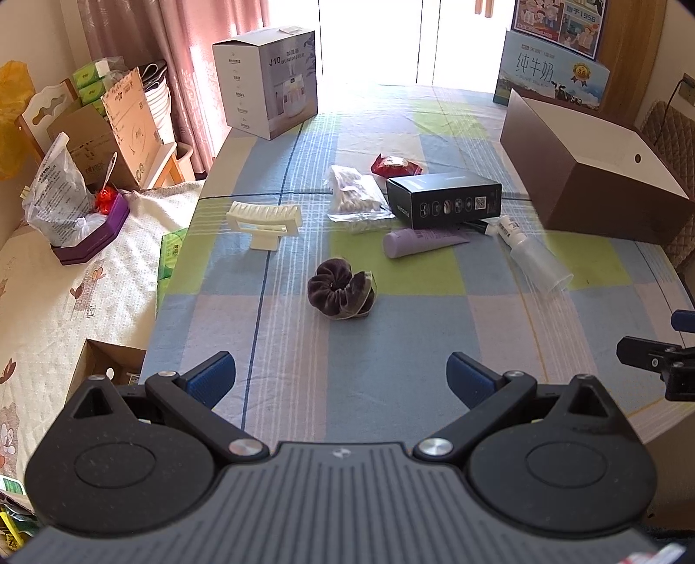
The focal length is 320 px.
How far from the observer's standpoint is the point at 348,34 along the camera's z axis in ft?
4.626

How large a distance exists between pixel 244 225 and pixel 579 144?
671mm

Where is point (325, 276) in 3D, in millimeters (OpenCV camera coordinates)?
(-15, 0, 310)

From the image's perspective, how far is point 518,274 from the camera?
356mm

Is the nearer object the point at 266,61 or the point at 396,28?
the point at 266,61

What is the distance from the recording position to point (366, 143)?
0.529m

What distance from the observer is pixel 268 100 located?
0.480 metres

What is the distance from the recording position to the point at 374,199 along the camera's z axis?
369 millimetres

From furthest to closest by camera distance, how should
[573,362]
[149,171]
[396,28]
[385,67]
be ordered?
[385,67], [396,28], [149,171], [573,362]

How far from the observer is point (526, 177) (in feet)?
1.481

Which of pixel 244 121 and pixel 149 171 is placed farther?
pixel 149 171

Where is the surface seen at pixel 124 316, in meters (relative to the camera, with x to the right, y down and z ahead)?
(-0.517, 0.097, 0.642)

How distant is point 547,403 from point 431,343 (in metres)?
0.227

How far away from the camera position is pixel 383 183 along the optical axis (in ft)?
1.504

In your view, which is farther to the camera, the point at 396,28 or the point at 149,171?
the point at 396,28

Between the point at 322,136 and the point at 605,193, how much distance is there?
0.476m

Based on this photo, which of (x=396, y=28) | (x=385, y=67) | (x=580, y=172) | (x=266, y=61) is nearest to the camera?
(x=580, y=172)

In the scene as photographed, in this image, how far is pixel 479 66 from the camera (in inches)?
58.37

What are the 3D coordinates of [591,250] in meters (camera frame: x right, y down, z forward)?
(0.375, -0.038, 0.378)

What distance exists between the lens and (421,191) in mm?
345

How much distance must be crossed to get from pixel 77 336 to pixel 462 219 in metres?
0.875

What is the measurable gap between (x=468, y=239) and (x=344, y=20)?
164.3 centimetres

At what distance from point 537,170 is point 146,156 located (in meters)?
1.319
